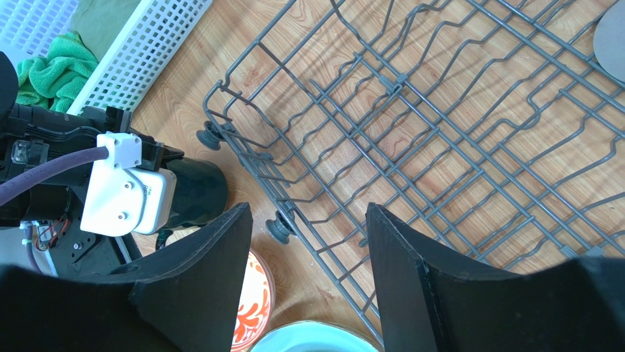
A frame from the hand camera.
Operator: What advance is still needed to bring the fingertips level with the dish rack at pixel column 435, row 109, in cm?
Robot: I'd say 17.8 cm.
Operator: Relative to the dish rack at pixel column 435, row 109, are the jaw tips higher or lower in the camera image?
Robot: The jaw tips are lower in the camera image.
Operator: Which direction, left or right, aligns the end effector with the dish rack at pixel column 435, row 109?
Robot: For the dish rack at pixel column 435, row 109, it's right.
